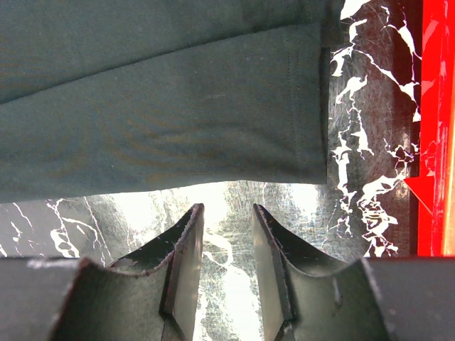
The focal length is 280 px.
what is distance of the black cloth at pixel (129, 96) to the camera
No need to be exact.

About 218 mm.

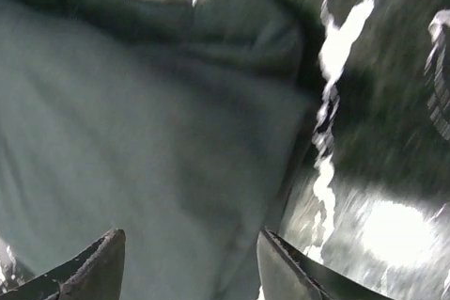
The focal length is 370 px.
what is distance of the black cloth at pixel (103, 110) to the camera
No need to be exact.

About 170 mm.

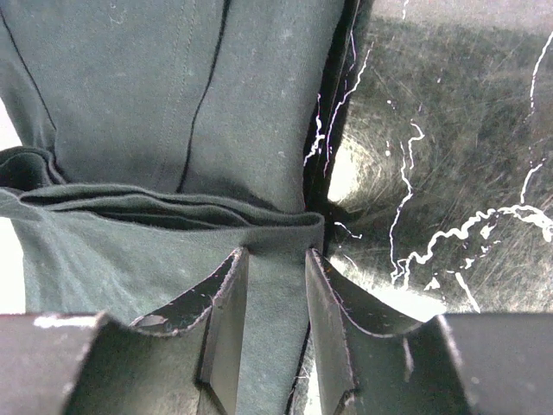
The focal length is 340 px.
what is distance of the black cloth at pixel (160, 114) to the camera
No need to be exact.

About 176 mm.

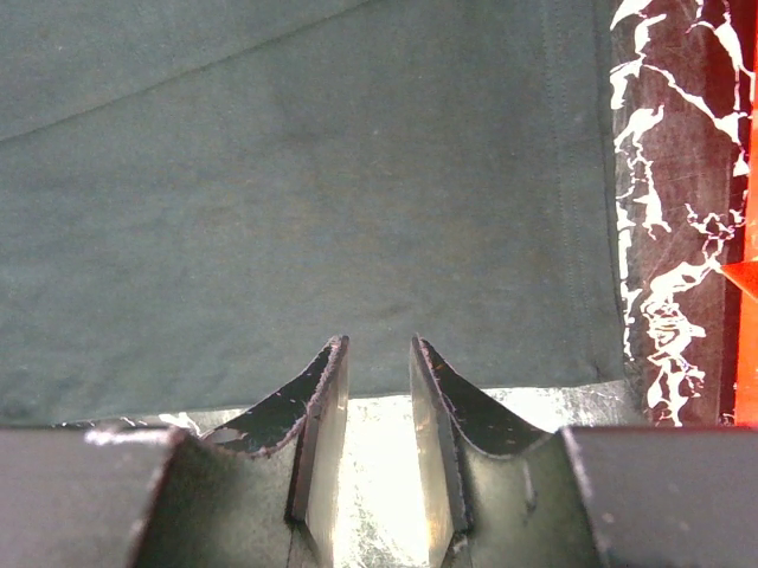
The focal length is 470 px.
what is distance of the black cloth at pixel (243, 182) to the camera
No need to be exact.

About 231 mm.

